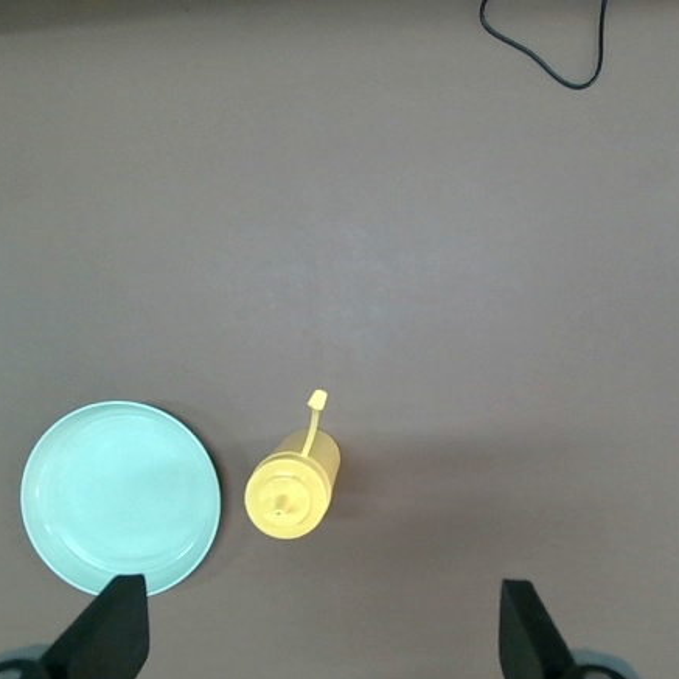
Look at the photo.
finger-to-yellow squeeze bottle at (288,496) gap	280 mm
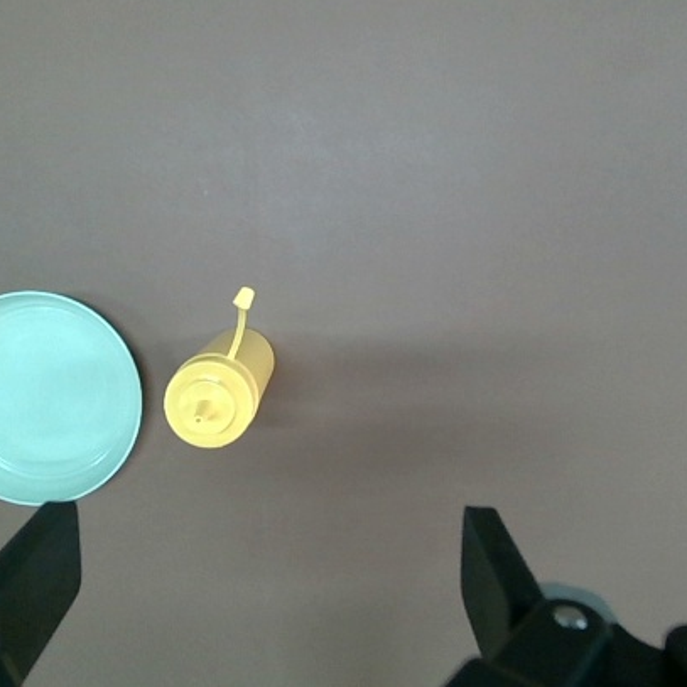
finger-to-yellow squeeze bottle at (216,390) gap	280 mm
